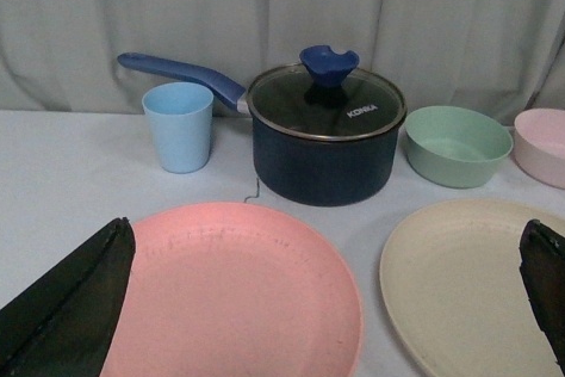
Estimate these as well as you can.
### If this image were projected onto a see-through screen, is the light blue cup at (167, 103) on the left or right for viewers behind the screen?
right

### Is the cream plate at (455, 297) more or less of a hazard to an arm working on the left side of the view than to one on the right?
less

